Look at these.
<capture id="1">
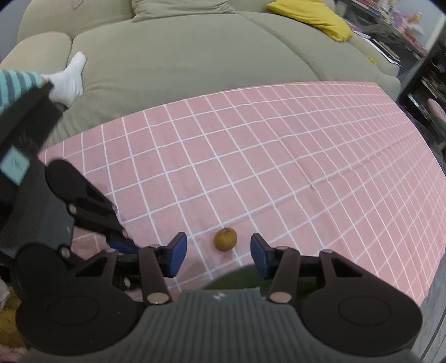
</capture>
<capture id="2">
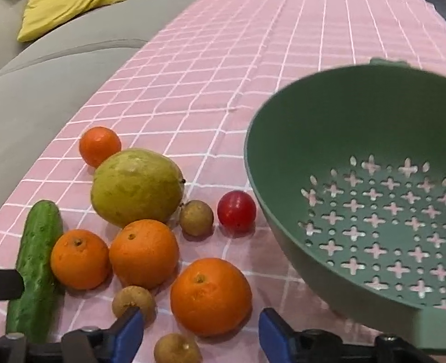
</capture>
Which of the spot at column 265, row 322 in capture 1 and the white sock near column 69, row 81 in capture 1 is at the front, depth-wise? The spot at column 265, row 322 in capture 1.
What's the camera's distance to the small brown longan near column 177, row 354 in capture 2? ~16.5 cm.
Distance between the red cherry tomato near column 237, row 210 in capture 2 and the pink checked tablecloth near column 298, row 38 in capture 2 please ~37.6 cm.
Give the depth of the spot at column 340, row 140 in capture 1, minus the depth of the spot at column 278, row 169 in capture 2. 14.9 cm.
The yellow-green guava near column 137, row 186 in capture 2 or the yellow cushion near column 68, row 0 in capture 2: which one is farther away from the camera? The yellow cushion.
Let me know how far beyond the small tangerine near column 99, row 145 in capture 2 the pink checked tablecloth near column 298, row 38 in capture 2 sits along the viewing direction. ~18.1 cm.
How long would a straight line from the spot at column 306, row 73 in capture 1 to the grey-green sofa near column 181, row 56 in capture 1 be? ~36.1 cm.
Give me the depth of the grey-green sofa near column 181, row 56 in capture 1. ~42.5 cm.
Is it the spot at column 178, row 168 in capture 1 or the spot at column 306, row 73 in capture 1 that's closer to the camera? The spot at column 178, row 168 in capture 1.
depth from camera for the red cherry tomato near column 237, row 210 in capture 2 ~23.5 cm.
